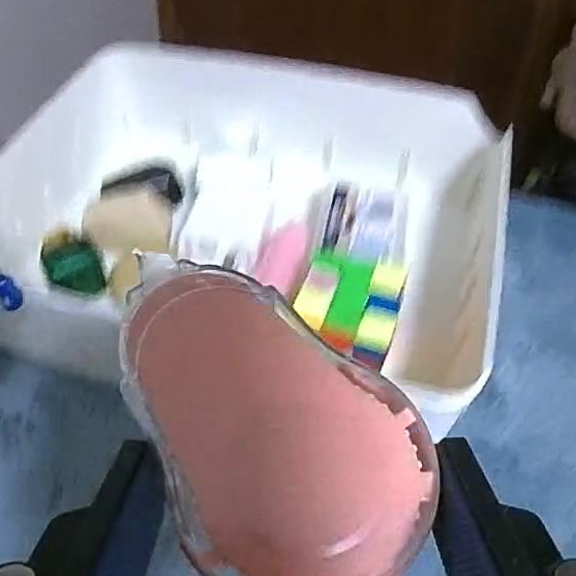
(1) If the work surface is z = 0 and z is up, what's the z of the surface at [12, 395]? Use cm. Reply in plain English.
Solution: The surface at [12, 395] is 0.0 centimeters above the work surface.
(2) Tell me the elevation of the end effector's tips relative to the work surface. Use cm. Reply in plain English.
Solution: The tool tip's height over the work surface is 19.0 centimeters.
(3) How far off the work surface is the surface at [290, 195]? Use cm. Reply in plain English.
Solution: Measured up from the work surface, the surface at [290, 195] is at 0.0 centimeters.
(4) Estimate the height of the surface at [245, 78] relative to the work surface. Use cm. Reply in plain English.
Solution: Measured up from the work surface, the surface at [245, 78] is at 7.2 centimeters.
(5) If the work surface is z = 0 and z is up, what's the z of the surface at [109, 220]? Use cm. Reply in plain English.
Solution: The surface at [109, 220] is 3.2 centimeters above the work surface.
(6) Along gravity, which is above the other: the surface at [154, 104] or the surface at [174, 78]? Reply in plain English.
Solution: The one that's higher is the surface at [174, 78].
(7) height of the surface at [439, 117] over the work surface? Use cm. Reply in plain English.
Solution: Relative to the work surface, the height of the surface at [439, 117] is 6.8 centimeters.
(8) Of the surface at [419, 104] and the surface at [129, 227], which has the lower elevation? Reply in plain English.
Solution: The one that's lower is the surface at [129, 227].
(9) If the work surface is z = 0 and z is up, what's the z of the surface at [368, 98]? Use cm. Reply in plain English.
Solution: The surface at [368, 98] is 7.2 centimeters above the work surface.
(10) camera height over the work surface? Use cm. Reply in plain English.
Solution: The camera is 31.2 centimeters above the work surface.
